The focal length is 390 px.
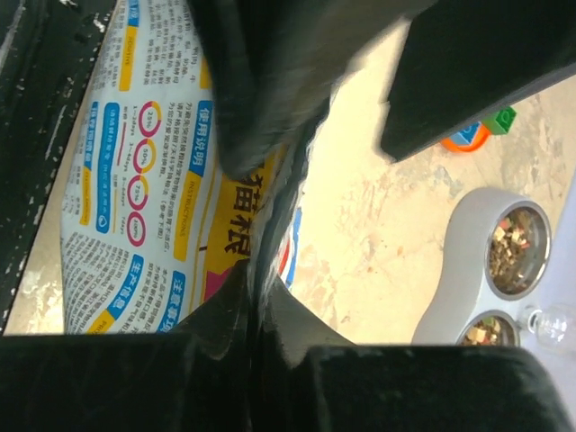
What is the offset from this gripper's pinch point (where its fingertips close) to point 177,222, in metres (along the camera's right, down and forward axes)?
(-0.034, -0.025, 0.019)

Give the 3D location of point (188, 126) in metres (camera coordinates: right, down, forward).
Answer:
(-0.044, -0.039, 0.169)

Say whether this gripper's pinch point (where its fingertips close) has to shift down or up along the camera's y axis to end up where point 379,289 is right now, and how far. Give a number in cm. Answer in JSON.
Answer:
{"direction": "down", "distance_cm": 6.4}

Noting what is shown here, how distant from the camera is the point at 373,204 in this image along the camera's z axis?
18.90 inches

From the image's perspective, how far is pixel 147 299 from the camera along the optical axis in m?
0.170

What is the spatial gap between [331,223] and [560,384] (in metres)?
0.466

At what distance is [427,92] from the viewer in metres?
0.129

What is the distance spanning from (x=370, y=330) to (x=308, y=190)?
202mm

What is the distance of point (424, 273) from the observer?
0.532 metres

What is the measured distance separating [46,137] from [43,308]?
0.487ft

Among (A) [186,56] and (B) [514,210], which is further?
(B) [514,210]

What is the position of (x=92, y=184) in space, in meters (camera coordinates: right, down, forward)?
(-0.108, -0.017, 0.207)

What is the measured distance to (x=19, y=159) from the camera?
0.303 metres

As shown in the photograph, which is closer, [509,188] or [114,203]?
[114,203]

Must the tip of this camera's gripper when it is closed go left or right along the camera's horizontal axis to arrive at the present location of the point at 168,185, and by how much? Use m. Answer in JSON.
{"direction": "left", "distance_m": 0.040}

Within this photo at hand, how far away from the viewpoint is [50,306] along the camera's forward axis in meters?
0.328

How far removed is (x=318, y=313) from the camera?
0.460m

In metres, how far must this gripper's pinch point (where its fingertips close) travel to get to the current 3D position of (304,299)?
0.311

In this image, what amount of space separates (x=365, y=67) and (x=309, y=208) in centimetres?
17.3

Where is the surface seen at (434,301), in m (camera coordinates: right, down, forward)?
(0.197, 0.117, 0.542)

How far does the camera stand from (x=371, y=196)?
0.477m

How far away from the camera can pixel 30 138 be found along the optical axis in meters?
0.305

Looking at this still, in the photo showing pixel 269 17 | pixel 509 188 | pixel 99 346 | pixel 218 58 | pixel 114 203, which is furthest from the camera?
pixel 509 188

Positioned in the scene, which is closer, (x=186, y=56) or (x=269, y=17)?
(x=269, y=17)

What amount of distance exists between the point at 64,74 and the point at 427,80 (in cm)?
30.4

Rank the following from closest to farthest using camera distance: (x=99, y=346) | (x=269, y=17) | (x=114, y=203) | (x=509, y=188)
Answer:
1. (x=99, y=346)
2. (x=269, y=17)
3. (x=114, y=203)
4. (x=509, y=188)

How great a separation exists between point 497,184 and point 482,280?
0.153 meters
